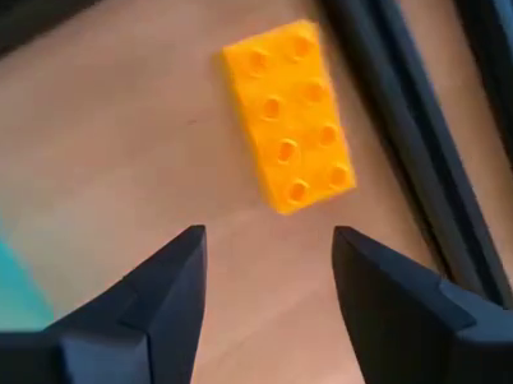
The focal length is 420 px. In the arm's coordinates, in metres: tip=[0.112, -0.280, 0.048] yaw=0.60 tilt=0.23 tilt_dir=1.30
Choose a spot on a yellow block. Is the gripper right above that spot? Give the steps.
Yellow block: pixel (290, 115)
Where the gripper would land: (234, 184)
Offset right in the picture ≈ 0.015 m
Offset up in the picture ≈ 0.030 m
Picture right, in the arm's axes = (cos(yaw), sin(yaw)) = (cos(0.60), sin(0.60)) = (0.825, 0.565)
Picture up, in the arm's axes = (-sin(yaw), cos(yaw)) = (-0.565, 0.825)
Move = offset right × picture right + offset up × picture up = 0.015 × (0.825, 0.565) + 0.030 × (-0.565, 0.825) = (-0.005, 0.033) m
Goal = tip + move = (0.112, -0.280) + (-0.005, 0.033) = (0.107, -0.247) m
Distance to move = √((-0.005)² + 0.033²) = 0.033 m
Lined up (within 0.02 m)? 0.033 ≥ 0.02, so no
